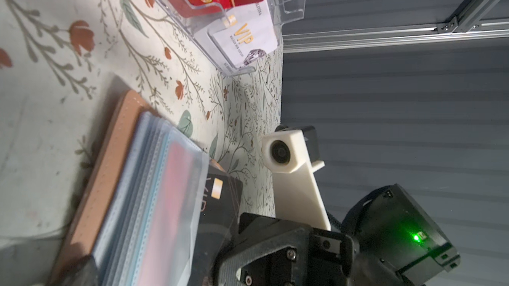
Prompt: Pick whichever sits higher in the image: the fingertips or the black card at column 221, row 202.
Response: The black card at column 221, row 202 is higher in the image.

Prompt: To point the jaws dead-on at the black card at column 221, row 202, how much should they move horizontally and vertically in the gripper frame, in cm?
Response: It's 0.1 cm right and 3.4 cm down.

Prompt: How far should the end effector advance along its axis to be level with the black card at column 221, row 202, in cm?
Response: The black card at column 221, row 202: 6.9 cm.

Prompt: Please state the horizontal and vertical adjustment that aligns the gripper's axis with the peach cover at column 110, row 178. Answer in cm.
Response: Shift 4.5 cm left and 2.1 cm up.

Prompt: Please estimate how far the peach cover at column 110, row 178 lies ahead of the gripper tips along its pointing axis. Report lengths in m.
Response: 0.025 m more.

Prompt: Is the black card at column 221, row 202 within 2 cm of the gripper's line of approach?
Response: No.

